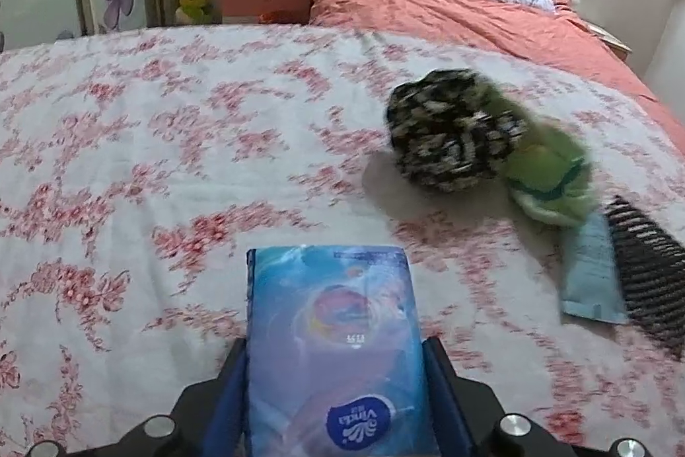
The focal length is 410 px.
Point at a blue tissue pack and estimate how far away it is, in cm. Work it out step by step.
Location: (332, 297)
Edges: (245, 365), (422, 352)
Apparent span = sqrt((422 - 245)^2 + (365 - 352)^2) = 177 px
True span ≈ 4.8 cm
Distance from the camera = focal length * true span / apparent span = 410 * 4.8 / 177 = 11.1 cm
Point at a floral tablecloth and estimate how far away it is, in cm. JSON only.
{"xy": [10, 216], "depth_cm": 16.9}
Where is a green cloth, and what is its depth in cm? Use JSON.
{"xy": [547, 177], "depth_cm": 19.1}
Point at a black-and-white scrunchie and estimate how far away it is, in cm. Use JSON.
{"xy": [446, 137], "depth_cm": 19.2}
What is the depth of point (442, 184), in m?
0.191
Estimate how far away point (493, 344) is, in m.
0.156
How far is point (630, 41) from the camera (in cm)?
207.1
